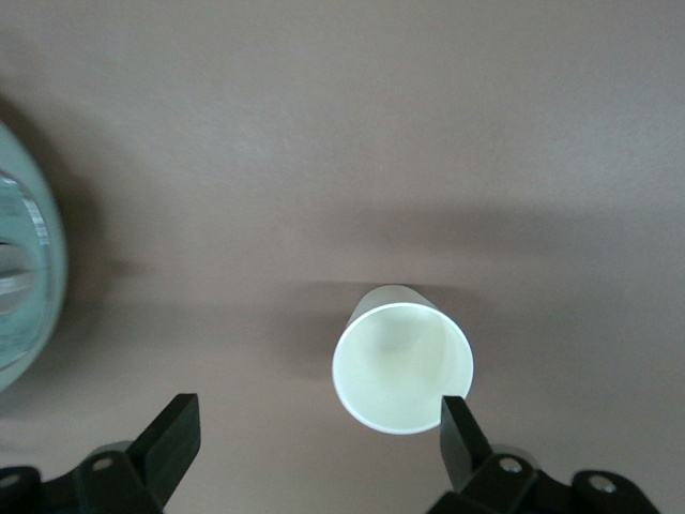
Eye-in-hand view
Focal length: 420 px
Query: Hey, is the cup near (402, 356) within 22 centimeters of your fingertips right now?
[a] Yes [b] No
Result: [a] Yes
